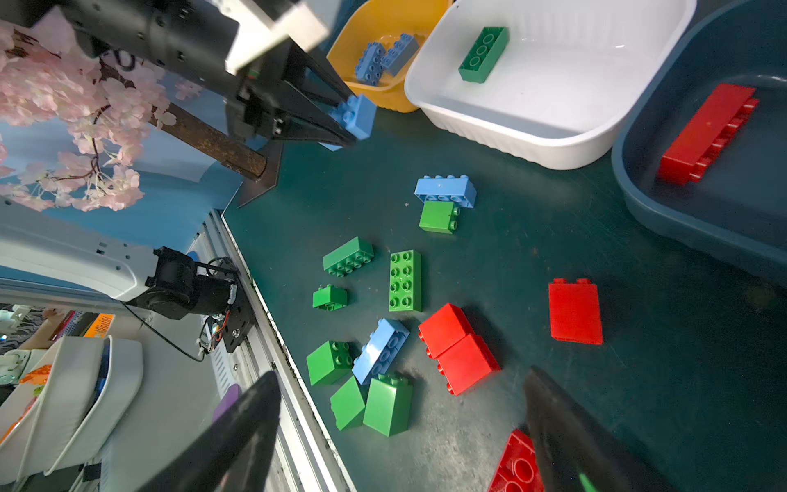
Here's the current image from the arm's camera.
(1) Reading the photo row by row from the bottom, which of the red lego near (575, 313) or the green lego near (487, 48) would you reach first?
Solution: the red lego
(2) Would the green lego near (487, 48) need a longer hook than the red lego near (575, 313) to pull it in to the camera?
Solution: yes
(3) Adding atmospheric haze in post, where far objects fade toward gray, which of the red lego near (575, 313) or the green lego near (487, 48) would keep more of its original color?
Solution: the red lego
